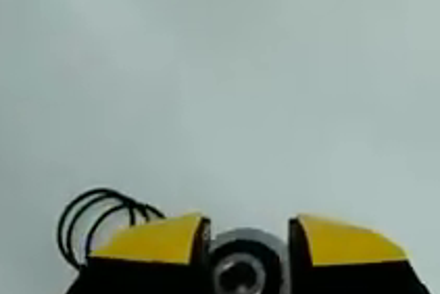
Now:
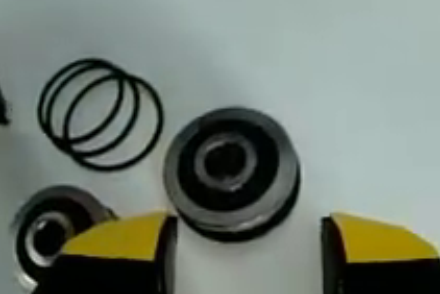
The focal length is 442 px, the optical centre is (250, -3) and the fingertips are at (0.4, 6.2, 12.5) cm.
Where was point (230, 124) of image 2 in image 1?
[241, 244]
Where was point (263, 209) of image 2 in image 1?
out of view
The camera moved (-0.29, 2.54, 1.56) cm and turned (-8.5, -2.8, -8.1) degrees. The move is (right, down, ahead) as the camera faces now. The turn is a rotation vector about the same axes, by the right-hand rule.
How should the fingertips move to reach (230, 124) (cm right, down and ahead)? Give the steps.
In image 1: (241, 244)
Lens distortion: too large to triangulate
Depth ≈ 13.8 cm
Right of the camera ≈ -0.7 cm
Down from the camera ≈ 4.1 cm
From the fingertips = (right, down, depth) − fingertips = (-0.7, 4.1, 13.8) − (0.4, 6.2, 12.5) = (-1.1, -2.1, 1.3) cm
Would closing now pinch that exact spot? no
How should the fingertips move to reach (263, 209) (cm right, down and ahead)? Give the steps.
In image 1: out of view, so can't triangulate
Depth ≈ 11.9 cm
Right of the camera ≈ 0.4 cm
Down from the camera ≈ 6.2 cm
From the fingertips = (right, down, depth) − fingertips = (0.4, 6.2, 11.9) − (0.4, 6.2, 12.5) = (0.0, 0.0, -0.6) cm
Would closing now pinch that exact spot? yes
